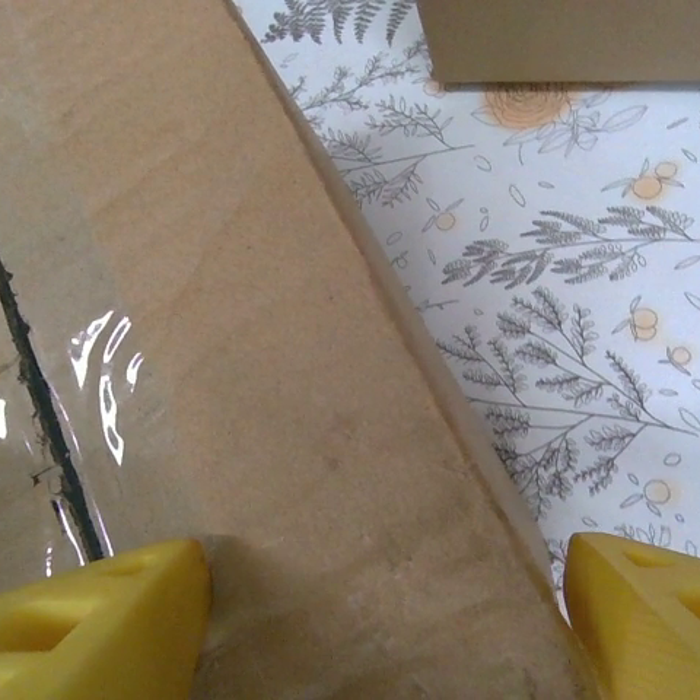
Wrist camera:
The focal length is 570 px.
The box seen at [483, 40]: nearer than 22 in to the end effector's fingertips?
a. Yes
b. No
a. Yes
